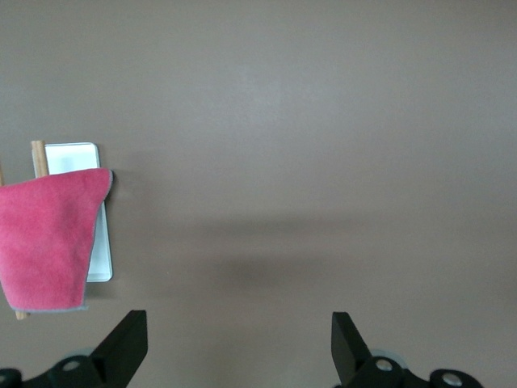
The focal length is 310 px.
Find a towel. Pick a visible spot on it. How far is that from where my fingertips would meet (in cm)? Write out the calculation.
Where the fingertips would meet: at (241, 316), depth ~ 16.4 cm
Towel: at (47, 212), depth ~ 42.9 cm
Forward = object depth - fingertip depth = 42.9 - 16.4 = 26.5 cm
Right of the fingertips ~ -28.5 cm
Down from the fingertips ~ -4.2 cm
Total distance = sqrt(forward**2 + right**2 + down**2) = sqrt(26.5**2 + (-28.5)**2 + (-4.2)**2) = 39.1 cm
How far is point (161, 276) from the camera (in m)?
0.550
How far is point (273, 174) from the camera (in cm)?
51.7
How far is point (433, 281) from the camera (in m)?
0.545
